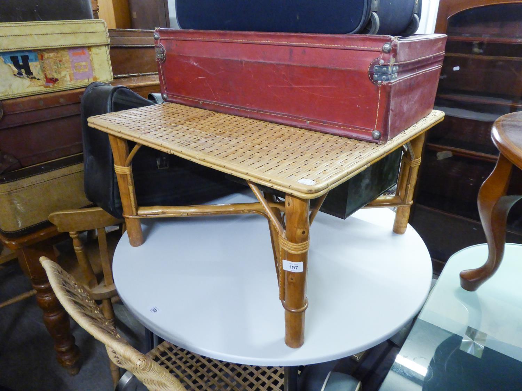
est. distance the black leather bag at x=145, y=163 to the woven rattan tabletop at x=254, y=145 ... 45.4 centimeters
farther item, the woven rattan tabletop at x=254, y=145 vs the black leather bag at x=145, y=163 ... the black leather bag
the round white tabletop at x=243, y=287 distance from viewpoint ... 130.3 centimeters
